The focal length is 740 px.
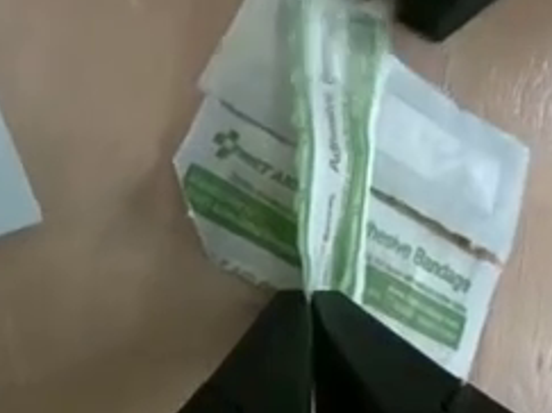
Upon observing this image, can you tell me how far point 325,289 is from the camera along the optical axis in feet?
0.364

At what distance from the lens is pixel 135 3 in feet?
0.350

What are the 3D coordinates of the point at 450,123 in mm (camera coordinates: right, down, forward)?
(30, -14, 129)

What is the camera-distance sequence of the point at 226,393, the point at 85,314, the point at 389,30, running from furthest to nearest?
the point at 389,30, the point at 85,314, the point at 226,393

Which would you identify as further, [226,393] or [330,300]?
[330,300]

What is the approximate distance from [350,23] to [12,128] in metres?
0.056

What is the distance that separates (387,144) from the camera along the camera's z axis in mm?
123

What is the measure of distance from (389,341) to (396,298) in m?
0.031

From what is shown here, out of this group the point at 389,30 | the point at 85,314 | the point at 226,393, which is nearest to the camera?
the point at 226,393

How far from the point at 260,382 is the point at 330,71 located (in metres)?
0.058

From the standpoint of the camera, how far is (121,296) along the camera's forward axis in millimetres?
102

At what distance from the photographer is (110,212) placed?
0.103 metres

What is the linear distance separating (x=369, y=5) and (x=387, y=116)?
0.019 metres

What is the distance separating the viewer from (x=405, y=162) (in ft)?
0.407

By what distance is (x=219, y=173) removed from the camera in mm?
110

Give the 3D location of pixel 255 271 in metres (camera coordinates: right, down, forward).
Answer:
(-0.003, 0.010, 0.111)

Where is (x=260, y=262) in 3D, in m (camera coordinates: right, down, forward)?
(-0.003, 0.008, 0.112)

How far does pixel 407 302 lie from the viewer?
12.2 cm

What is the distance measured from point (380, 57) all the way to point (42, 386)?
73 mm

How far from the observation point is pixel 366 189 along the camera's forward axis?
0.119m

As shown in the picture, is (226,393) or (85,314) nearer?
(226,393)

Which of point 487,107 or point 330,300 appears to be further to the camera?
point 487,107

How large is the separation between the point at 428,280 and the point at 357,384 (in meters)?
0.046
